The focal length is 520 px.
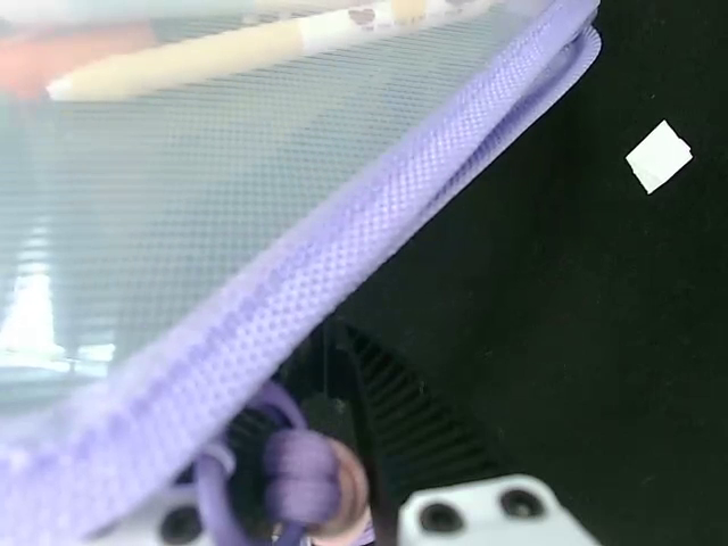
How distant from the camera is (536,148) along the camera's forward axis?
0.232 metres

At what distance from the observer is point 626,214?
23.9 centimetres

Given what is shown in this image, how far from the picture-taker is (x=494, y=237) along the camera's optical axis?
0.242 metres

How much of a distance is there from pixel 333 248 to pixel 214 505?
1.83 inches

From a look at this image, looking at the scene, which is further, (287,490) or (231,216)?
(231,216)

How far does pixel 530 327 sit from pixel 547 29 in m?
0.148

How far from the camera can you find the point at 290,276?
0.300 feet

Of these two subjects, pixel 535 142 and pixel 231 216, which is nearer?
pixel 231 216

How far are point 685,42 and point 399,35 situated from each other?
12.9cm

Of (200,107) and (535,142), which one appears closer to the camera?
(200,107)

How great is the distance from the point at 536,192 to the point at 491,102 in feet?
0.395

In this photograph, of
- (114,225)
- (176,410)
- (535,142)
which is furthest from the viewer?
(535,142)

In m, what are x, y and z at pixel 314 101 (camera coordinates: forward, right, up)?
(0.174, -0.015, 0.056)

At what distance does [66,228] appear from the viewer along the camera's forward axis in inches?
6.06

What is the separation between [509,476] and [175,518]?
4.5 centimetres

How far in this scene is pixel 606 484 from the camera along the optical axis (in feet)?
0.900

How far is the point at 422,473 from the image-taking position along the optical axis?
73mm

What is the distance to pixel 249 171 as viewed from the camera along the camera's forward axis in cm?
16.1

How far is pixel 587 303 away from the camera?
0.820 ft

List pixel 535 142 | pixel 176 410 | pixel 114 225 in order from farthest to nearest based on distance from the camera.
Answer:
pixel 535 142 > pixel 114 225 > pixel 176 410

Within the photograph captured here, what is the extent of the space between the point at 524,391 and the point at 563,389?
0.019m

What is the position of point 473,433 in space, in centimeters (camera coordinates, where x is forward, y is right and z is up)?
(8.0, 1.8, -2.6)

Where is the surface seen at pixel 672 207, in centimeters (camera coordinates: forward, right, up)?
(23.8, 14.5, 2.8)
